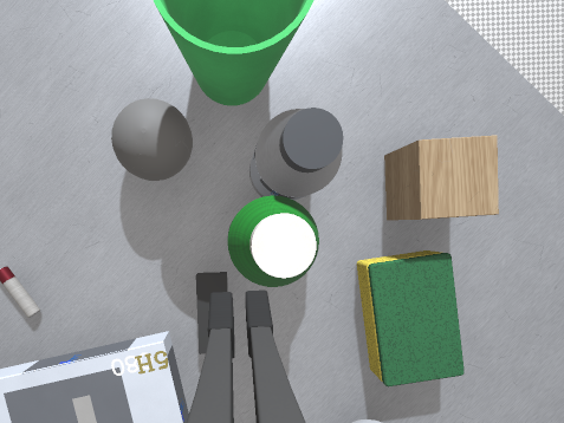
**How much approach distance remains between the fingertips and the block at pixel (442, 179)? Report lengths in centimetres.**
11.2

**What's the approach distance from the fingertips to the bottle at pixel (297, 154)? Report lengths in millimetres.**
62

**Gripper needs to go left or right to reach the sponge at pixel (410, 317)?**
right

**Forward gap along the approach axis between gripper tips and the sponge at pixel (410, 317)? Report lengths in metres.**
0.089

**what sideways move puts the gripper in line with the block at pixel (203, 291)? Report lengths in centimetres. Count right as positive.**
-2.4

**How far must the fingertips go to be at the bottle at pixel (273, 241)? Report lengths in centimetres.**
3.7

